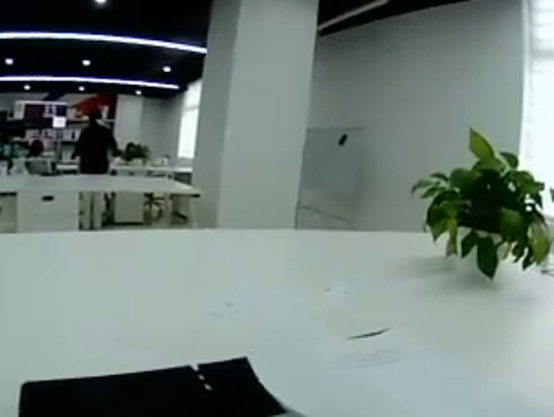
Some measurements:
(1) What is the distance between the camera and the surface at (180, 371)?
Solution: 0.37 m
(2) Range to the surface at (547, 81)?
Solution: 2.10 m
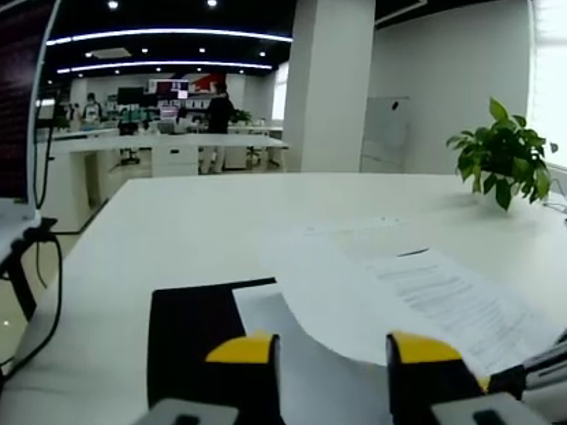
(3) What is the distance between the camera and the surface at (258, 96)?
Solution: 6.66 m
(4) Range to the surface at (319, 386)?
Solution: 0.22 m
